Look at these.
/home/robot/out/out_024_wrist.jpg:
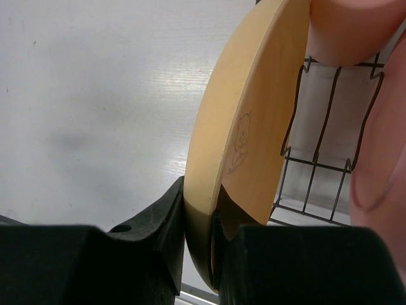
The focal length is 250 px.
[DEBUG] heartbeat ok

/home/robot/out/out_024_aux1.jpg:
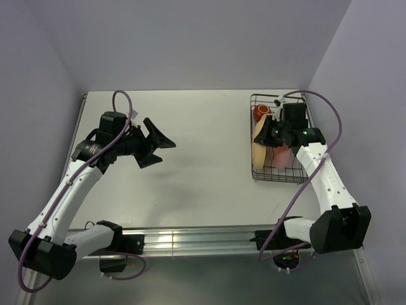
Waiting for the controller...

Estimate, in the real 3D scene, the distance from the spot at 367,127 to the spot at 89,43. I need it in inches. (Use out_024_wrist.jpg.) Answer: approx. 16.5 inches
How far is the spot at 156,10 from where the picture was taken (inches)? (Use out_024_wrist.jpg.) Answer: approx. 13.7 inches
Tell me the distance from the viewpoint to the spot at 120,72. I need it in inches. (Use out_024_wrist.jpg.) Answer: approx. 15.4 inches
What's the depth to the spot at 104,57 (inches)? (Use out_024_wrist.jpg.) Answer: approx. 15.8 inches
